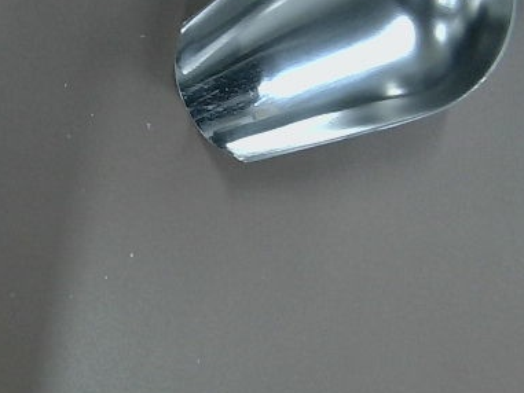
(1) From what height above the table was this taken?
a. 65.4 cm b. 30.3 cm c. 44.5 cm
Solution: b
